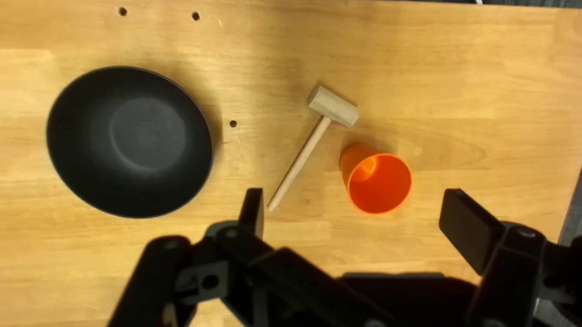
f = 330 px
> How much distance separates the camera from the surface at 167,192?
0.423 m
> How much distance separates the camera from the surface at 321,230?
0.496 m
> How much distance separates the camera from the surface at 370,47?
0.423 m
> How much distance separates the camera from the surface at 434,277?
0.096 m
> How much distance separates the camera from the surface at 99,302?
0.500 m
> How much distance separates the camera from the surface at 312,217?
0.488 m
